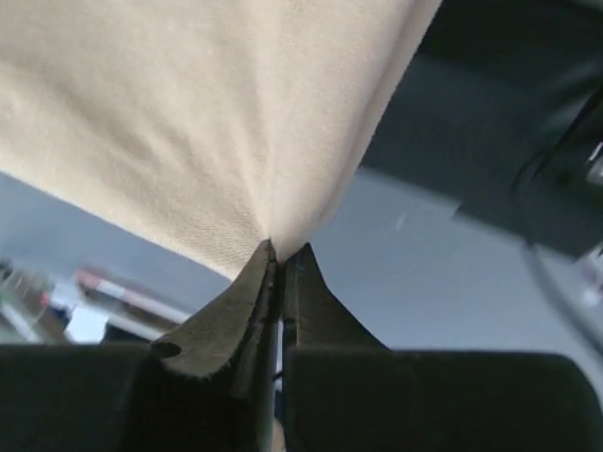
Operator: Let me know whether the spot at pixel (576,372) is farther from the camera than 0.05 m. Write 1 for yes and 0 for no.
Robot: 0
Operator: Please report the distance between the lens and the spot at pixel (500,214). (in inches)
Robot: about 10.4 in
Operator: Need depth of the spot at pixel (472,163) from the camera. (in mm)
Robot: about 243 mm
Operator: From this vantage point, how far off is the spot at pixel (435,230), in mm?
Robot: about 295 mm
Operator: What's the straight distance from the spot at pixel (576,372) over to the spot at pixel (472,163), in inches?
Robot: about 8.7 in
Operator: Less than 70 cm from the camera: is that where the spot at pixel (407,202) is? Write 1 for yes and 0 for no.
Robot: 1
